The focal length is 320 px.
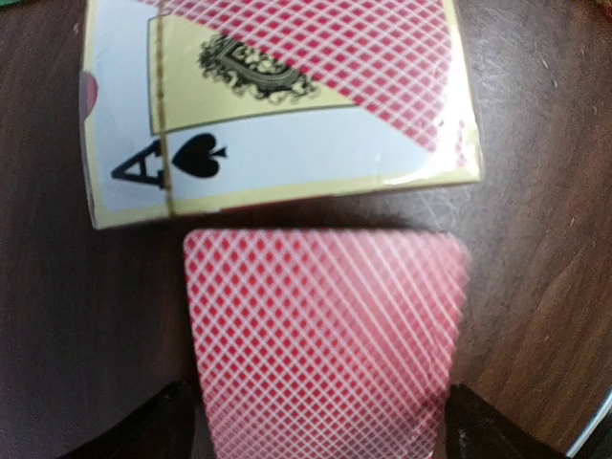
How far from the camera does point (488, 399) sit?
0.103 m

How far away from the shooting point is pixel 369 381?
0.077m

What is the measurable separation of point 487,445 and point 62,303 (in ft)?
0.449

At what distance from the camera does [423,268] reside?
73mm

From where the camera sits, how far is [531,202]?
0.088 meters

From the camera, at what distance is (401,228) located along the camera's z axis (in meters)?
0.088

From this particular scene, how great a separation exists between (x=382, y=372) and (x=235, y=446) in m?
0.049

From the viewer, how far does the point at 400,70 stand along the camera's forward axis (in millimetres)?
60

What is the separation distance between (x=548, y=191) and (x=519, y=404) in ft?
0.289

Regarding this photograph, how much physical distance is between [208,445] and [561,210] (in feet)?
0.504

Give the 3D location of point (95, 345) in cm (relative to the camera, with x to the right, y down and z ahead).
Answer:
(-7.6, 3.7, 9.0)

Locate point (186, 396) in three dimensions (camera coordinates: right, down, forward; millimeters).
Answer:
(-38, 47, 84)

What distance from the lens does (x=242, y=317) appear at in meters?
0.073

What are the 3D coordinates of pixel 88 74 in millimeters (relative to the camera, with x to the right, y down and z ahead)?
(-53, -39, 56)

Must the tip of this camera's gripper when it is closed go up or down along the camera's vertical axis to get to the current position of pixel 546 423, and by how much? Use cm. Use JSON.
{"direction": "down", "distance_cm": 3.6}

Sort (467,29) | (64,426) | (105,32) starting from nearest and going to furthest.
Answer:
(105,32)
(467,29)
(64,426)

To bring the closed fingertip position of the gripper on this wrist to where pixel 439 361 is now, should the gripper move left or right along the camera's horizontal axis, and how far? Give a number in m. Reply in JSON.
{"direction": "right", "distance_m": 0.032}

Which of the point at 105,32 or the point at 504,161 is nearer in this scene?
the point at 105,32

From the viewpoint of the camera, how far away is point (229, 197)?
0.208ft

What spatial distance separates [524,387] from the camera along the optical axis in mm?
103

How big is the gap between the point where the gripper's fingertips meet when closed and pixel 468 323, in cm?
5.5

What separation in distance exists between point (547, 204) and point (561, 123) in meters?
0.029

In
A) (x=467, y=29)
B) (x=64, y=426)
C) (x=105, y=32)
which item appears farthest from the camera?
(x=64, y=426)

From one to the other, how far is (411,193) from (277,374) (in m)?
0.060

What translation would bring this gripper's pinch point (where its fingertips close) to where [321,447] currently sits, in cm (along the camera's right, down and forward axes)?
(0.1, 0.7, -1.3)

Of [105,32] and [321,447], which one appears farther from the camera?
[321,447]
